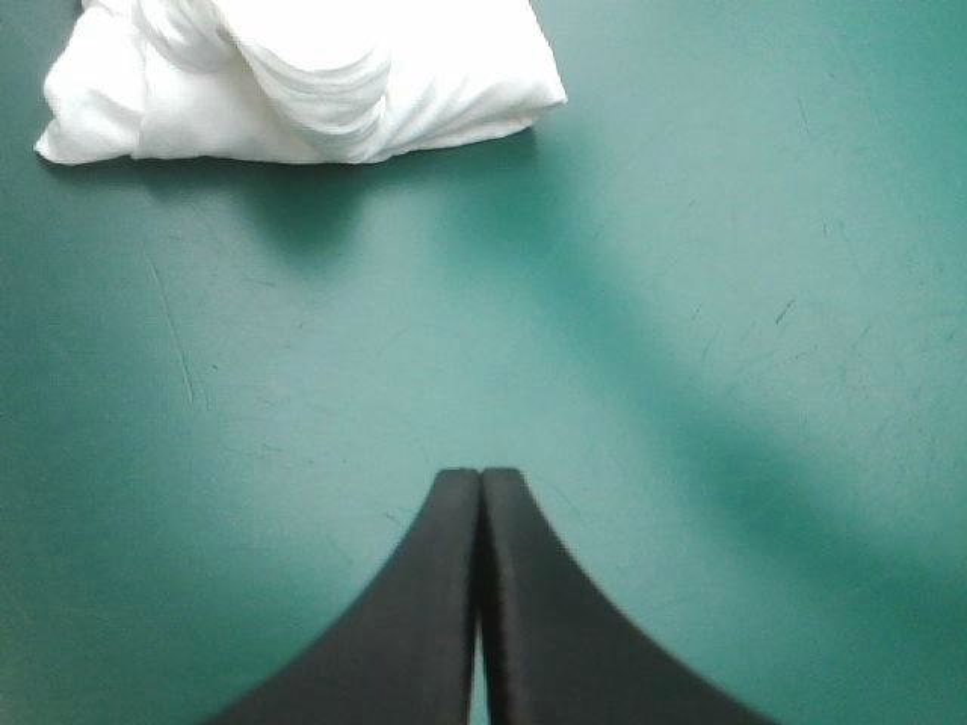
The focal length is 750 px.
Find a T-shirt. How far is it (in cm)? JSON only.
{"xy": [302, 83], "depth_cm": 29.5}
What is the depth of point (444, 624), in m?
0.075
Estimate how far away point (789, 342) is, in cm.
40.6
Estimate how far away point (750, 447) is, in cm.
38.0
